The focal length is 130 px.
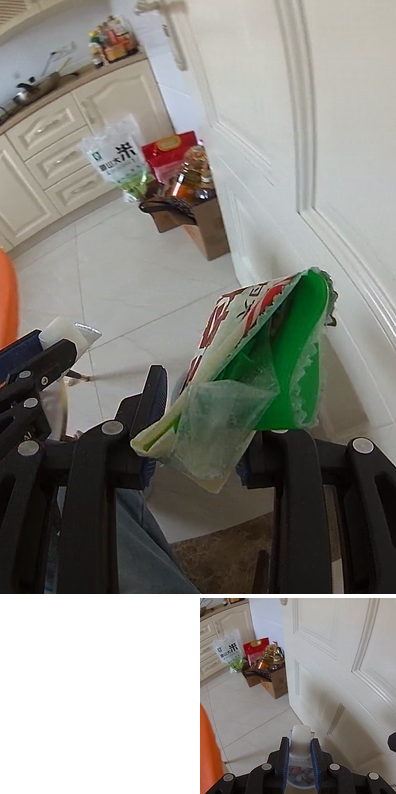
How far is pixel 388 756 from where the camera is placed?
333 mm

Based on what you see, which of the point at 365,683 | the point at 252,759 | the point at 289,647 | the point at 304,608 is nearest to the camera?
the point at 365,683

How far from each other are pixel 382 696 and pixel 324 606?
30.6 cm

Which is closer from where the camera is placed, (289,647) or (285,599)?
(285,599)

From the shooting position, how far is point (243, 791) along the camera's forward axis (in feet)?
0.19

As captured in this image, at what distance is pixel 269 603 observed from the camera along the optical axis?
758 millimetres

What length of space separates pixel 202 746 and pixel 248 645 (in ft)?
3.50

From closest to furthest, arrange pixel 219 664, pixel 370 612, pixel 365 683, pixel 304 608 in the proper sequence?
1. pixel 370 612
2. pixel 365 683
3. pixel 304 608
4. pixel 219 664

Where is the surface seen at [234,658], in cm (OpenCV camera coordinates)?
(-69.0, -42.2, 126.0)

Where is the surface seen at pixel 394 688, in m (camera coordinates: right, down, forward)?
(0.233, -0.025, 0.254)

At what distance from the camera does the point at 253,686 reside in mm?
1250

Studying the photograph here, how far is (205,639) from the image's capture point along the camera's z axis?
1.01m

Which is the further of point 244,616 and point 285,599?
point 244,616

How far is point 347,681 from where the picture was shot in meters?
0.40

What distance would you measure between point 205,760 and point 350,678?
1.353 feet

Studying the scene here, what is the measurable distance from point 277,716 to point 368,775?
0.99 meters

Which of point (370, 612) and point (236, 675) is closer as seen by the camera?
point (370, 612)

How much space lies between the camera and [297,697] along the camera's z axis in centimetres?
86.3

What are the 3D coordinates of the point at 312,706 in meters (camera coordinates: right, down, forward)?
(0.082, 0.059, 0.719)

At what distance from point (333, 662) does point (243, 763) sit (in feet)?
2.78

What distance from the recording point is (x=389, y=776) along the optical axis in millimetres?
349

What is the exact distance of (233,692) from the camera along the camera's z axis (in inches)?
47.91

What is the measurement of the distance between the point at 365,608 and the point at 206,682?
5.479 ft
